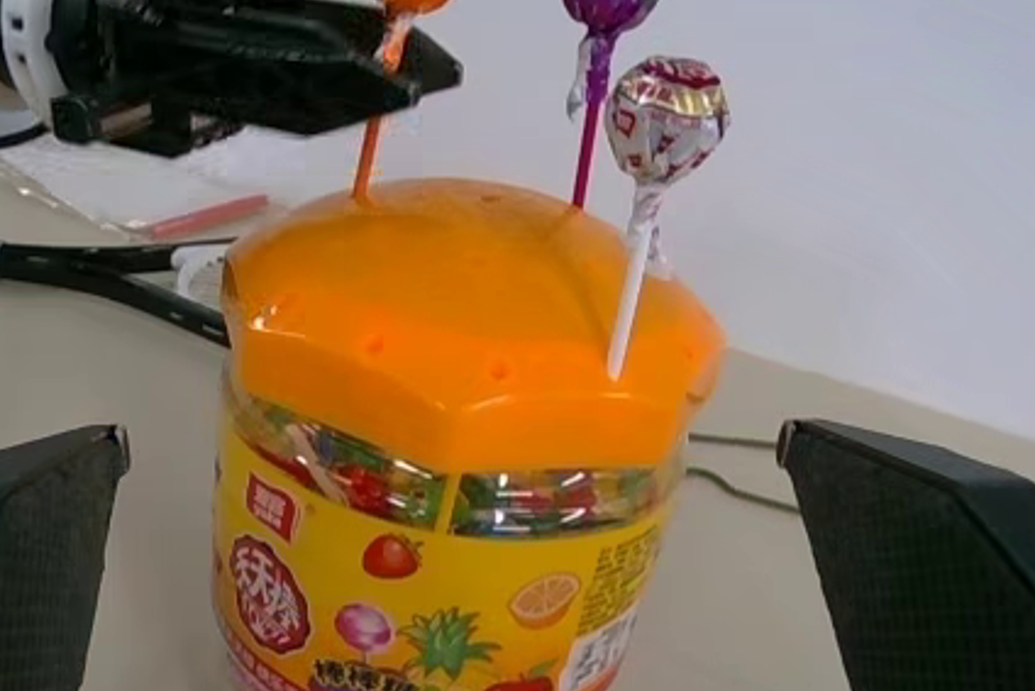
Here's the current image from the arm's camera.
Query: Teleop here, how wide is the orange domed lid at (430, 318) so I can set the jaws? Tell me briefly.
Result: 122 mm, roughly.
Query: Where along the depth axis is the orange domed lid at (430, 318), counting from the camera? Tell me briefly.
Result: Somewhere near 224 mm.
